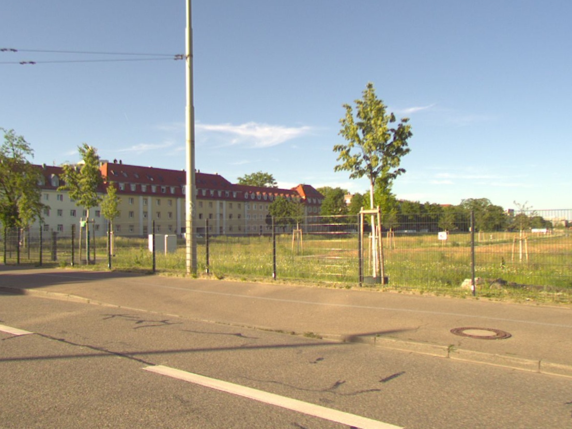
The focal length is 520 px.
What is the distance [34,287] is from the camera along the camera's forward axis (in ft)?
46.4

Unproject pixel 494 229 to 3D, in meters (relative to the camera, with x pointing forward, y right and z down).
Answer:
(10.87, 4.09, 0.29)

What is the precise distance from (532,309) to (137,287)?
921 centimetres

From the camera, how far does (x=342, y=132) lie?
15.1m

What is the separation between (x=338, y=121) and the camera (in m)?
14.7

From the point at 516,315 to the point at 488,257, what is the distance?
31.3 meters

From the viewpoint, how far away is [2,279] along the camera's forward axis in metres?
16.6

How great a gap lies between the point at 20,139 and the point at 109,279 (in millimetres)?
62563

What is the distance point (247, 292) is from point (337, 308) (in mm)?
3051

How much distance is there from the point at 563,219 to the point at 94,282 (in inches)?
472

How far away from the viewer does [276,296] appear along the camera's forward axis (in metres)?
12.0

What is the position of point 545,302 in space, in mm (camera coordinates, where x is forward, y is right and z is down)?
(10432, 4848, 1623)

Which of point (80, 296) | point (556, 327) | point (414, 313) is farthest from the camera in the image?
point (80, 296)

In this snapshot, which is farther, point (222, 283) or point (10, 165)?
point (10, 165)

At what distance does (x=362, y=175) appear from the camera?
559 inches

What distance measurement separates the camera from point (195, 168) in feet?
52.9

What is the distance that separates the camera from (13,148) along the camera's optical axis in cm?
6862

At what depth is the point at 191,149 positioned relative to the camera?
16027 mm

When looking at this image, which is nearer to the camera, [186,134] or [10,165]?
[186,134]

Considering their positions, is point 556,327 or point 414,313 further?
point 414,313

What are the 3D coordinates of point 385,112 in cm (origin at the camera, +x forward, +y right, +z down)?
(1401, 257, -259)

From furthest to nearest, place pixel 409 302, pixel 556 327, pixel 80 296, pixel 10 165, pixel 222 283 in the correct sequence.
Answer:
1. pixel 10 165
2. pixel 222 283
3. pixel 80 296
4. pixel 409 302
5. pixel 556 327

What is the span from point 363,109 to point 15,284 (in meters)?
11.6
